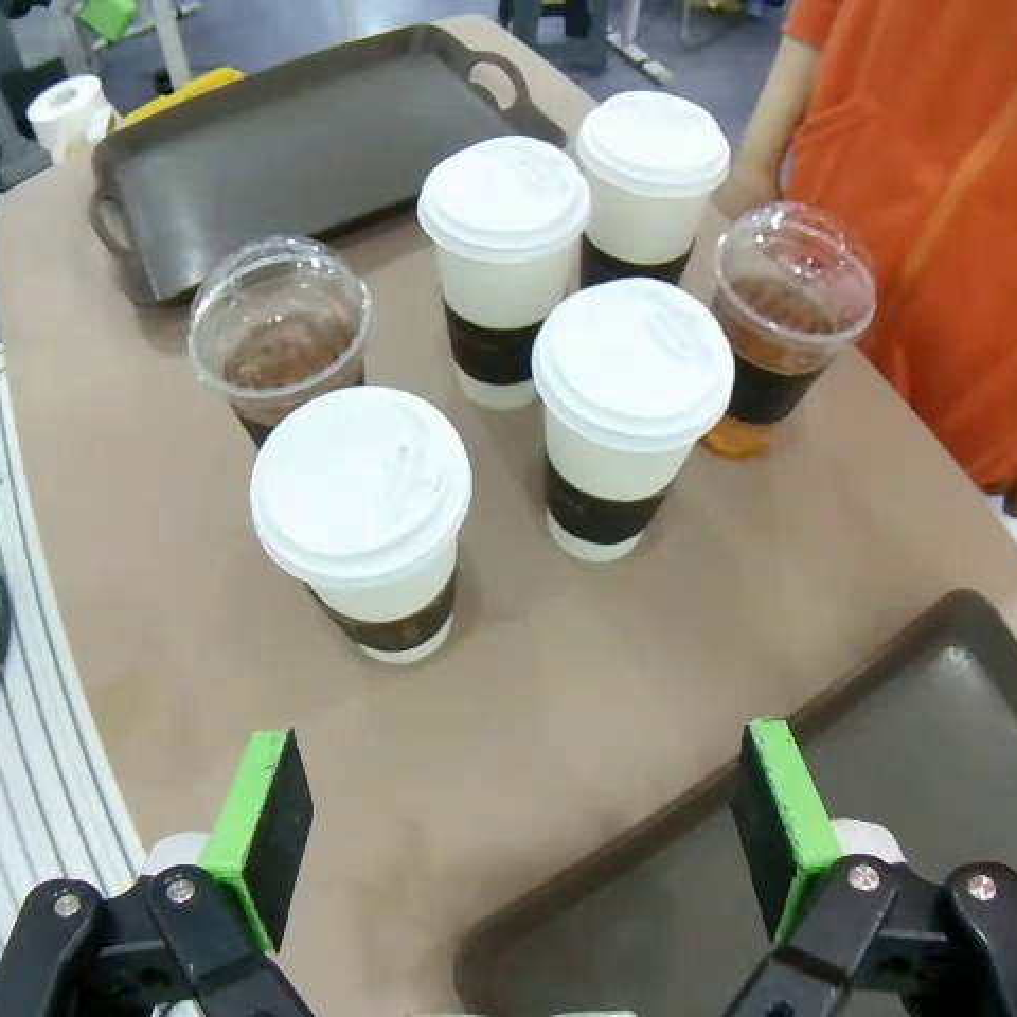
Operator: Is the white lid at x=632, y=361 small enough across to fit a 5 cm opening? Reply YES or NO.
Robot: NO
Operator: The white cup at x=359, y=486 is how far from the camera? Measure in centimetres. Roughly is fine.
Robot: About 29 cm.
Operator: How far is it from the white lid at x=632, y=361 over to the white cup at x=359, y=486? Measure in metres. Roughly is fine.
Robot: Looks like 0.13 m.
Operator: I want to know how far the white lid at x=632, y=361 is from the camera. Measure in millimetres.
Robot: Depth: 323 mm.
